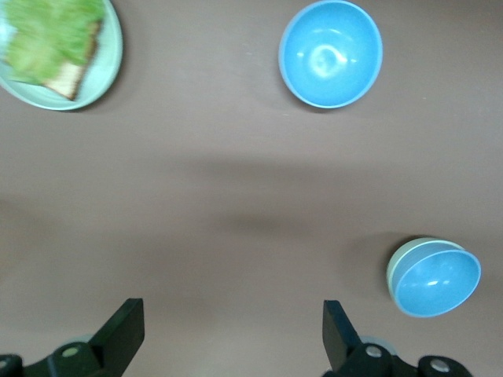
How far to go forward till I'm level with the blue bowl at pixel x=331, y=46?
297 millimeters
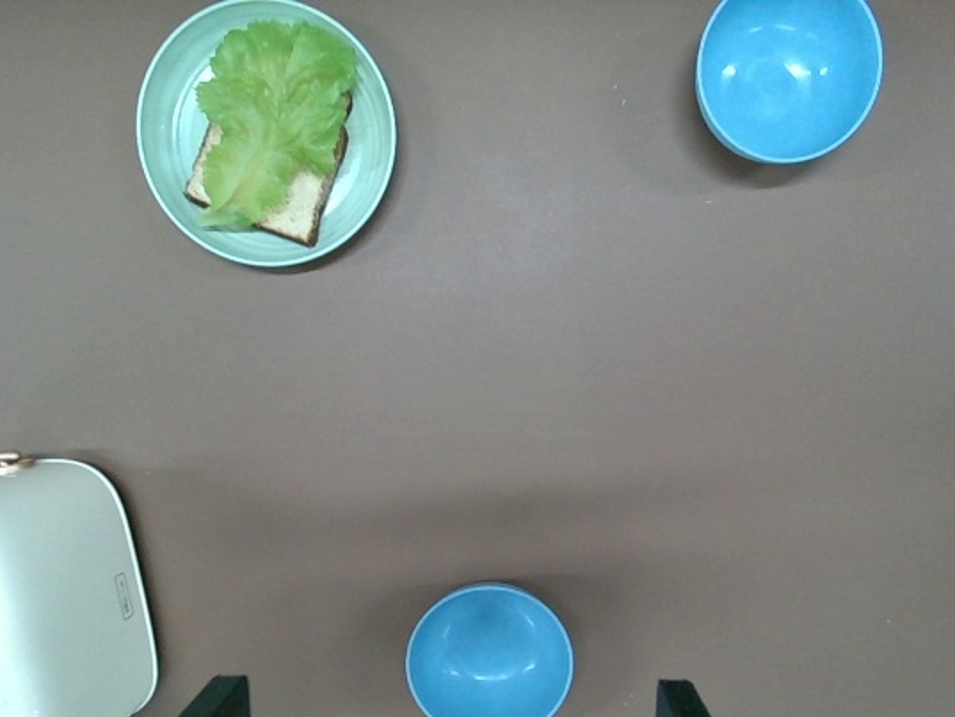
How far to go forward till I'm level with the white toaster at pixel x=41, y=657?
280 millimeters
